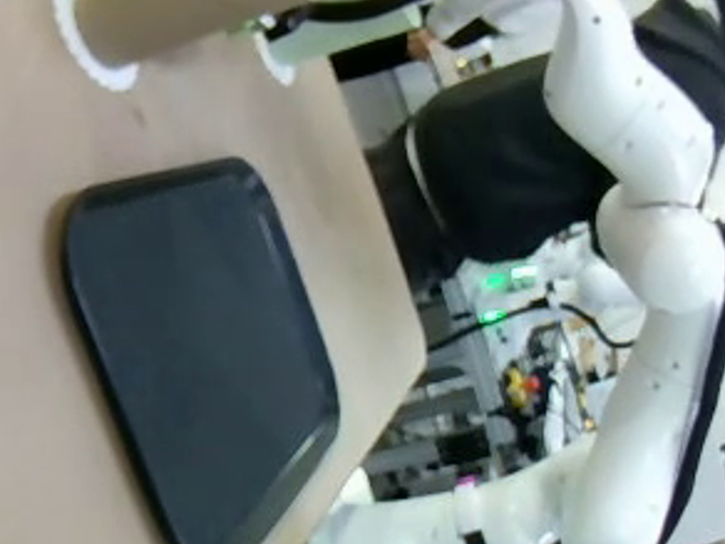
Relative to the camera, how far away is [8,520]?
15.74 inches

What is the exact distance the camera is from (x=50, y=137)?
532mm

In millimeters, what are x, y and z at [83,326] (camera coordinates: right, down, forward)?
(-162, 30, 508)

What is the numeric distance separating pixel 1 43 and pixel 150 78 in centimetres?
18.1

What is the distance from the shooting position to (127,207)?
593 mm

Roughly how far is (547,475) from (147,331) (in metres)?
0.603

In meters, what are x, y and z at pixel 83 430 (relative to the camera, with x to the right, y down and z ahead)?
(-0.154, 0.086, 0.479)

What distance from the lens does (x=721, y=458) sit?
233.8 centimetres

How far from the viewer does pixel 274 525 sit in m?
0.621

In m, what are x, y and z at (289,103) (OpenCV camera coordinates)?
(-0.077, -0.186, 0.981)

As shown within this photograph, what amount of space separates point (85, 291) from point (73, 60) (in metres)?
0.172

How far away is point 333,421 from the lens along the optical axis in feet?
2.612

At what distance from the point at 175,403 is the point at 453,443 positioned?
7.425 ft

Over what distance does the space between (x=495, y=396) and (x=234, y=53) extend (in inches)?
69.49

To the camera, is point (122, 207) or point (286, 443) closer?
point (122, 207)

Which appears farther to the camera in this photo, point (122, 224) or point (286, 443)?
point (286, 443)

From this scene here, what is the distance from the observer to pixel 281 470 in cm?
69.3

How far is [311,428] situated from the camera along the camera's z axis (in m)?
0.773

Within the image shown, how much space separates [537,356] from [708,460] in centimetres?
68.3

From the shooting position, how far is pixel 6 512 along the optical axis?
0.399 meters
